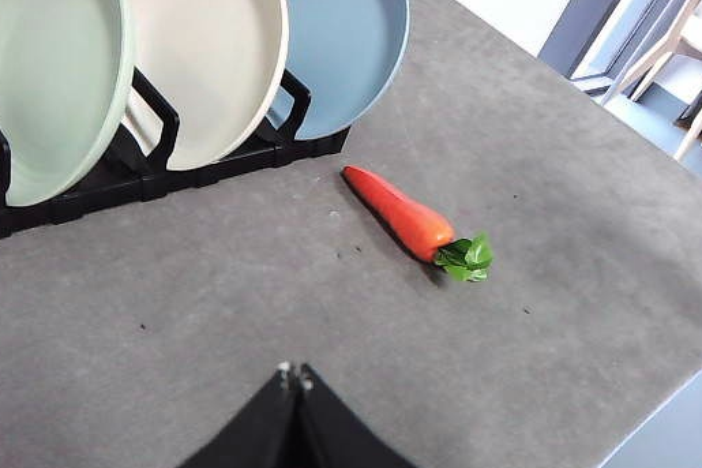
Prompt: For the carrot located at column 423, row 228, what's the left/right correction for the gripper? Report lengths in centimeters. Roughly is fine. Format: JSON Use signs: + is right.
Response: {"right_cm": 12}

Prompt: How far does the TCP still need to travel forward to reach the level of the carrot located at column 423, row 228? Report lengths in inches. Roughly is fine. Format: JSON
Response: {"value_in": 17}

